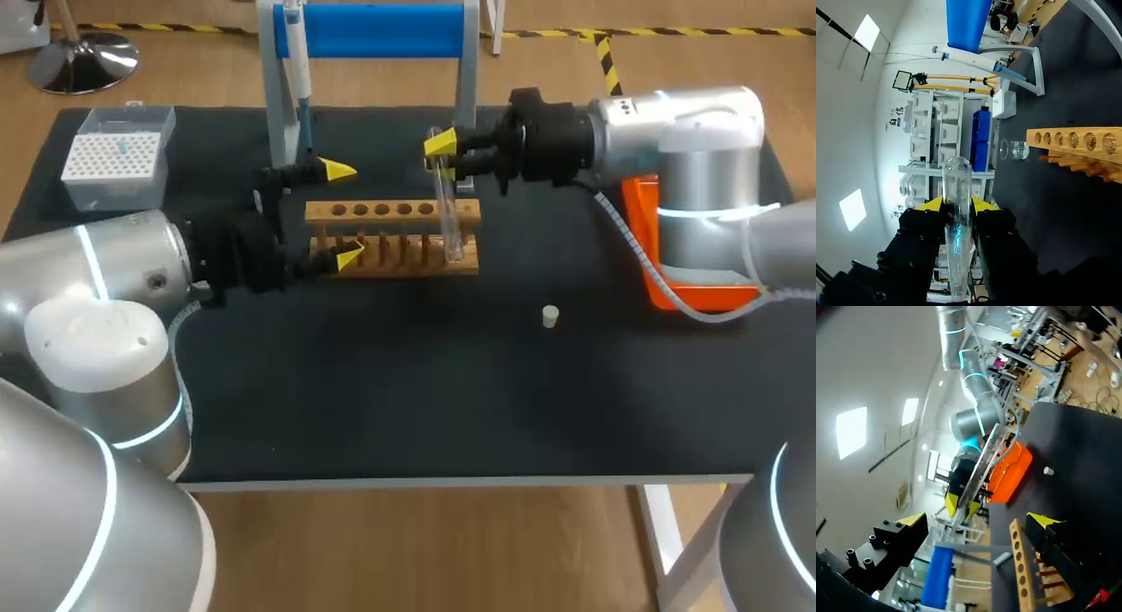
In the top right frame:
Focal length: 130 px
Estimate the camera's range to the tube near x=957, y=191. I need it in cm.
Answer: about 11.4 cm
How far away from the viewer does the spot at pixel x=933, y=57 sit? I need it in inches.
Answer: about 80.8 in
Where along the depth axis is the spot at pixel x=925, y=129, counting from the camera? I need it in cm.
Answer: about 180.1 cm
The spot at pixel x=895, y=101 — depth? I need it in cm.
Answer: about 212.4 cm
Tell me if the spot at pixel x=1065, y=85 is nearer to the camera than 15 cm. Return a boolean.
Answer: false
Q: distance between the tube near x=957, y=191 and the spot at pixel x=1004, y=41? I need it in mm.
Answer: about 3161 mm
